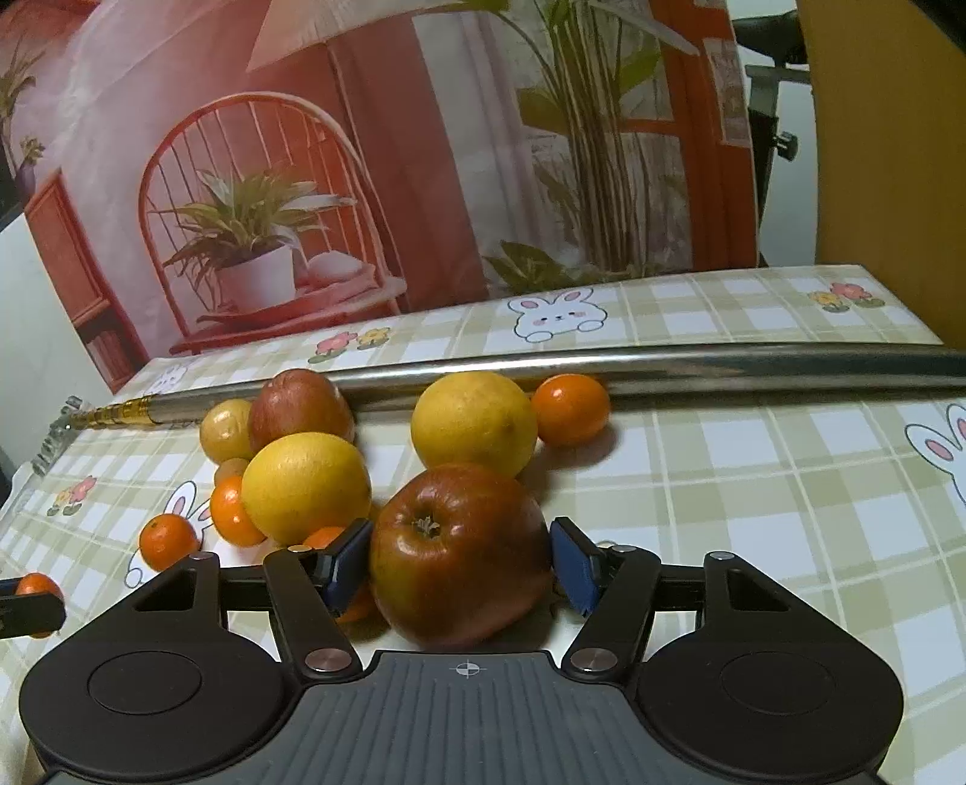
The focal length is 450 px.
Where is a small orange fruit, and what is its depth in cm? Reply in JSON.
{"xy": [571, 409], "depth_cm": 20.6}
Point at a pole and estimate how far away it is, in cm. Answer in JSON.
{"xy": [724, 362], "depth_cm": 20.6}
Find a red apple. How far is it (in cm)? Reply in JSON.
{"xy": [459, 552], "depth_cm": 11.3}
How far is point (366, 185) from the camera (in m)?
0.520
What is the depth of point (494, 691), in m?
0.052
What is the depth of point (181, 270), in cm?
60.8
